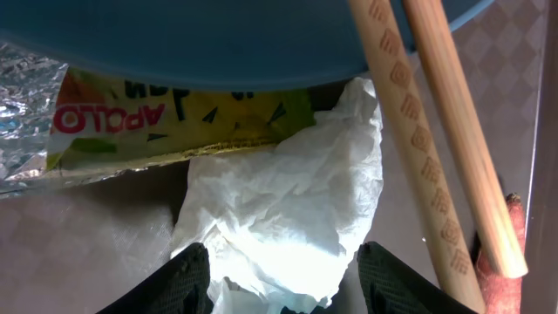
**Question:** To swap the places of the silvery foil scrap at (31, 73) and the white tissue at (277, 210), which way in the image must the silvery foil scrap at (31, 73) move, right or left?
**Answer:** Right.

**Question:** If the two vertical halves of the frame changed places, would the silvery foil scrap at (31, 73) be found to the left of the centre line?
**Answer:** No.

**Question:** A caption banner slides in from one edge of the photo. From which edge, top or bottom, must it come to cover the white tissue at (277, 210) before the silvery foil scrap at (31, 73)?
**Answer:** Bottom.

